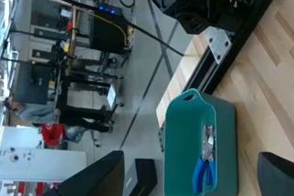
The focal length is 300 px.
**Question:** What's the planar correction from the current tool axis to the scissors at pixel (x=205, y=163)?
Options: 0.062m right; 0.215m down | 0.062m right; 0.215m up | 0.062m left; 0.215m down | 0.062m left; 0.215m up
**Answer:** 0.062m right; 0.215m down

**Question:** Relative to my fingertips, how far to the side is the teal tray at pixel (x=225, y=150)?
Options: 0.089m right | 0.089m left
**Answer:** 0.089m right

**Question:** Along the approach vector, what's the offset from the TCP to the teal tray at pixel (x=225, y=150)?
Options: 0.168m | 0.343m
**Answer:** 0.343m

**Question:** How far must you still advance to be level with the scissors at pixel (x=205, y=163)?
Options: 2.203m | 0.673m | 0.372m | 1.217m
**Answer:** 0.372m

